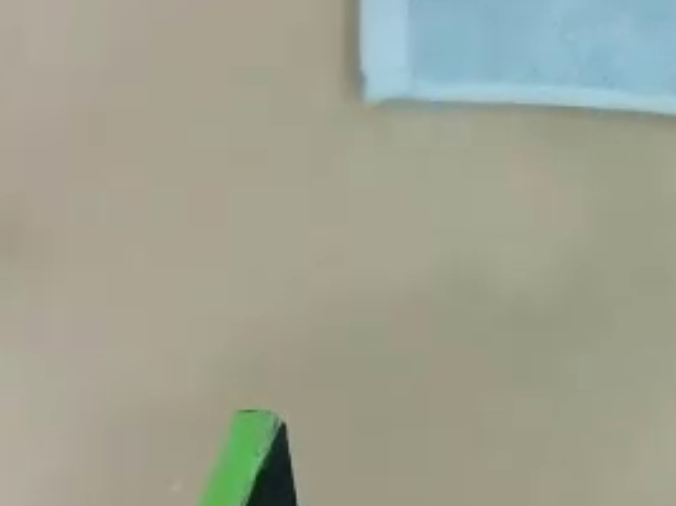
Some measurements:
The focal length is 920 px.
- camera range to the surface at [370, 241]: 34 centimeters
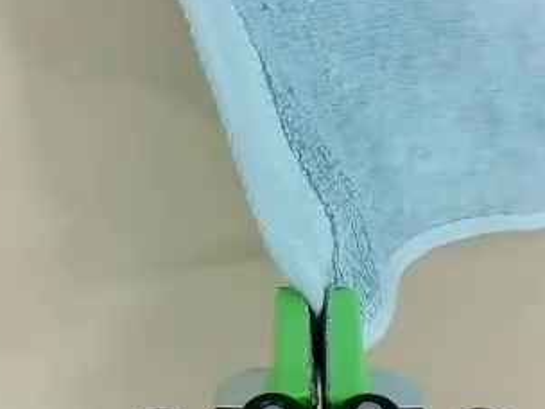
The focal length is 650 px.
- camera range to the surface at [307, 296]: 14 centimeters
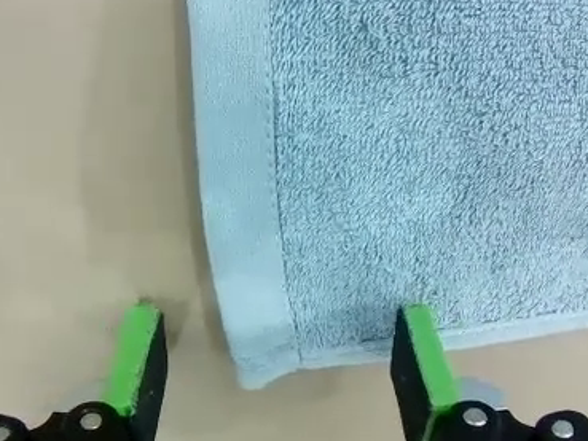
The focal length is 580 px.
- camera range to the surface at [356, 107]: 13 centimeters
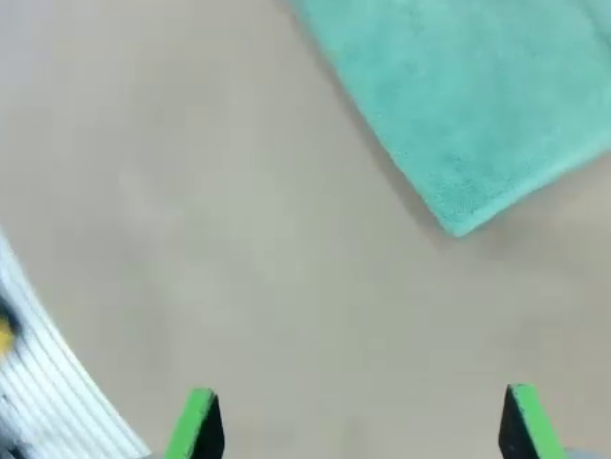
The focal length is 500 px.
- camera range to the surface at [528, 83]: 27 centimeters
